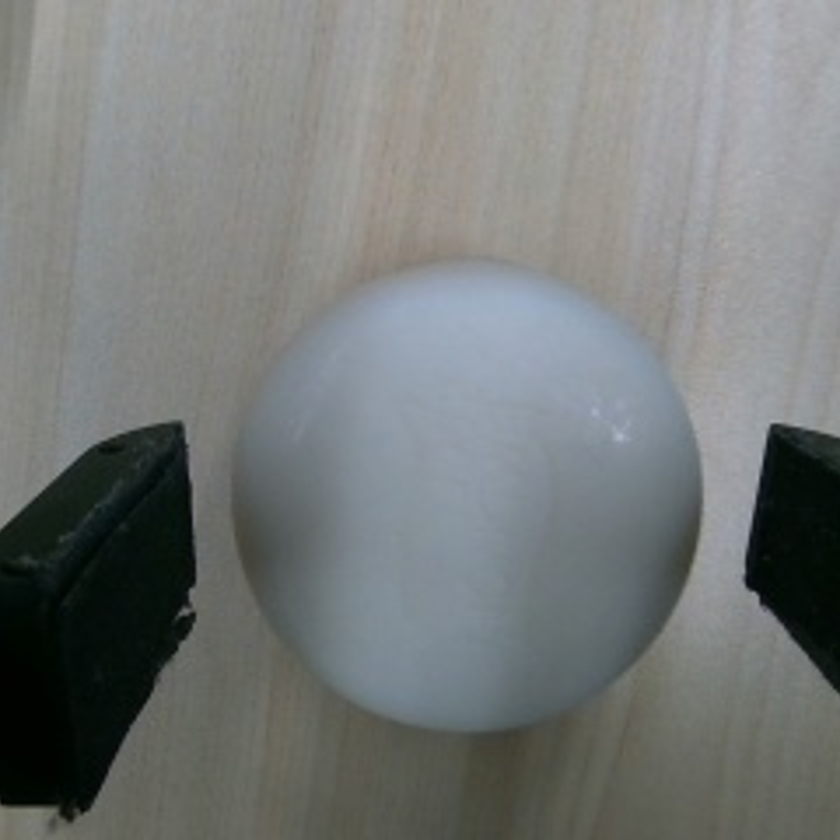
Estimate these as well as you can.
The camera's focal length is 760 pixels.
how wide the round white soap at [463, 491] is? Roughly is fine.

~6 centimeters

